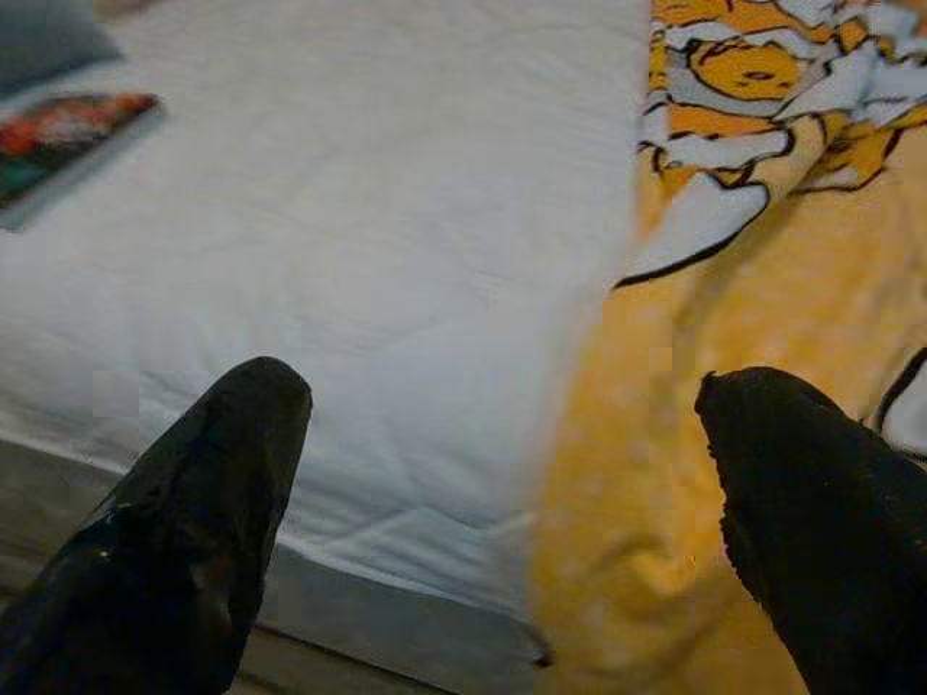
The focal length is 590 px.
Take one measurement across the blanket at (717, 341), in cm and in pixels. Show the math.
Actual size: about 14.2 cm
Opposite edges: (603, 315), (902, 383)
Apparent size = sqrt((902 - 603)^2 + (383 - 315)^2) = 307 px
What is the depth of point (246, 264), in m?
0.397
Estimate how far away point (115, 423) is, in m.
0.380
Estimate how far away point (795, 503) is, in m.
0.075
